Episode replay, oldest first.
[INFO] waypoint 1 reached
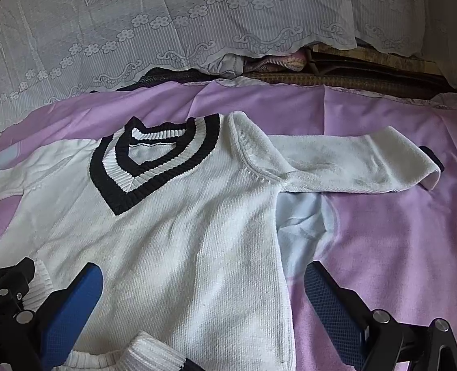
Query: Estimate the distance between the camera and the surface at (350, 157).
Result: 30.4 centimetres
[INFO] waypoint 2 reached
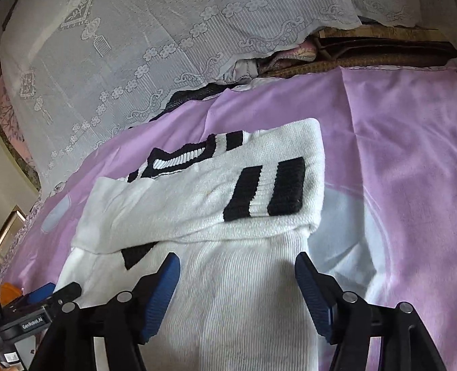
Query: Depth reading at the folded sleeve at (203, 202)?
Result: 19.9 centimetres
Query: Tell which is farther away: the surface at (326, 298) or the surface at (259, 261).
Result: the surface at (259, 261)
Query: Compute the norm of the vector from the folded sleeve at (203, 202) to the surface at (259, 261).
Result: 8.9 centimetres
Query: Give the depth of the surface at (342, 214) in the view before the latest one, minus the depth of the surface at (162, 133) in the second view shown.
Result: -21.6 centimetres
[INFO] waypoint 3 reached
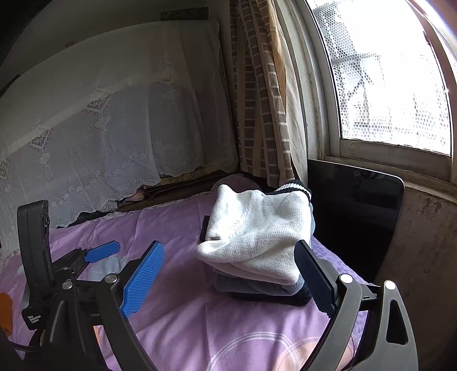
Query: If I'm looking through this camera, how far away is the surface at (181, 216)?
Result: 65.9 centimetres
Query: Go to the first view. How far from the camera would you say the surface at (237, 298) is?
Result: 16.9 centimetres
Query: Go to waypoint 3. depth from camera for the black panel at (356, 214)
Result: 50.2 centimetres
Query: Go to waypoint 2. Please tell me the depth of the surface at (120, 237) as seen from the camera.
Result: 21.6 centimetres
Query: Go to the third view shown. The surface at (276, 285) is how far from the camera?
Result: 24.7 centimetres
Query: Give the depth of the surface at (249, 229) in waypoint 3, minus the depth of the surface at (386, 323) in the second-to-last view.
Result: 22.6 centimetres
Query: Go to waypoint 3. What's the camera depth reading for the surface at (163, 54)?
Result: 67.1 centimetres
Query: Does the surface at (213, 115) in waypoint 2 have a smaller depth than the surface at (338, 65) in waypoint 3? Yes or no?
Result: yes
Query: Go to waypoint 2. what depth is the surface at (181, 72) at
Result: 53.6 centimetres
